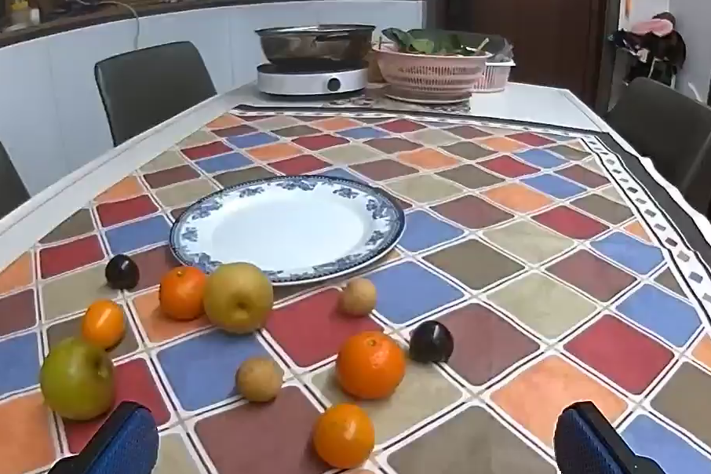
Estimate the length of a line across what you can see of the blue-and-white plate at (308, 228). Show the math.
Actual span ≈ 21.2 cm
Edge pixels: (170, 237), (402, 223)
Span in the image = √((402 − 170)² + (237 − 223)²) = 232 px
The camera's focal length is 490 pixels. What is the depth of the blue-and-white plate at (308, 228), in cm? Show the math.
Depth = focal length × actual span ÷ span in the image = 490 × 21.2 ÷ 232 = 44.8 cm
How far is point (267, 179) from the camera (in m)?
0.535
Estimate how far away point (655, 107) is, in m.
0.781
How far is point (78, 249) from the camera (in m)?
0.428
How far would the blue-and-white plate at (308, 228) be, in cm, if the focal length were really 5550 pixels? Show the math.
Depth = focal length × actual span ÷ span in the image = 5550 × 21.2 ÷ 232 = 507.2 cm
